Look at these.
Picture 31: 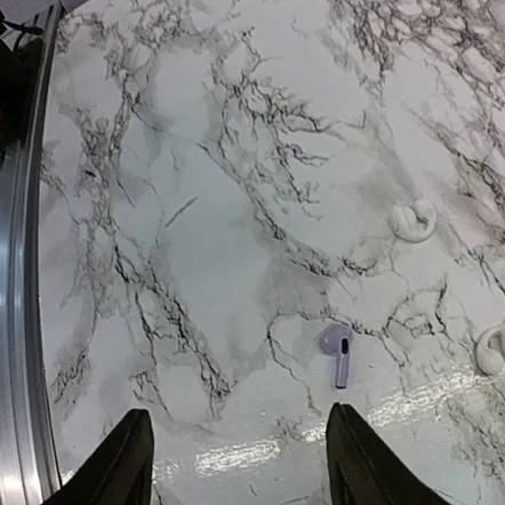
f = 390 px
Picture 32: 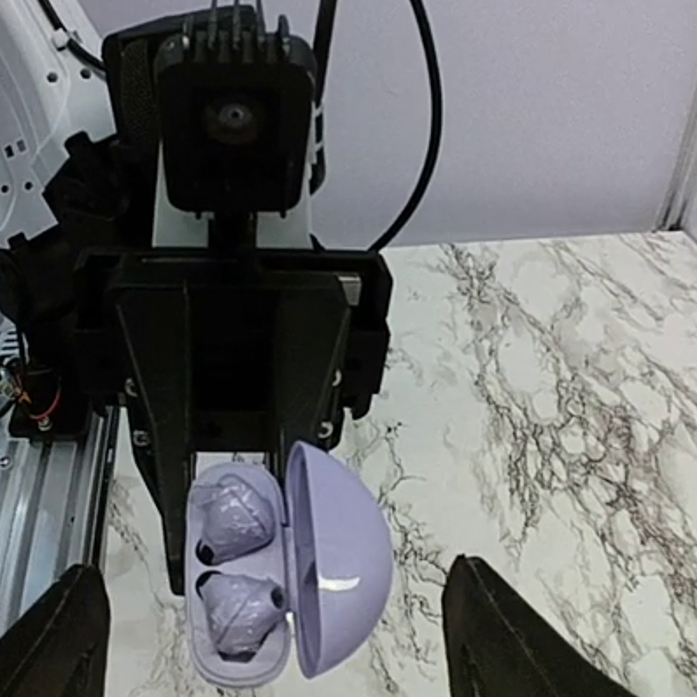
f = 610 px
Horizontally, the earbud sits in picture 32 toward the left.
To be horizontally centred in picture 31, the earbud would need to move left.
